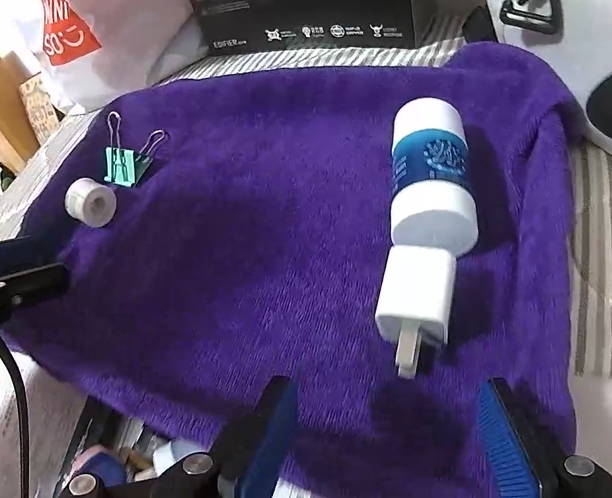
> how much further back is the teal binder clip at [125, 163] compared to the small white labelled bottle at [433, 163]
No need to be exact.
11 centimeters
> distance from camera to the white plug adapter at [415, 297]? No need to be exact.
13 centimeters
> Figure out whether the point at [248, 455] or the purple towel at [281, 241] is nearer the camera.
the point at [248, 455]
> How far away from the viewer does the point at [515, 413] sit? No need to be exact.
8 centimeters
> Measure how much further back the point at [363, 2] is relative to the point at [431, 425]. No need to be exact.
15 centimeters
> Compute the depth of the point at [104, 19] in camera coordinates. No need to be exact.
30 centimeters
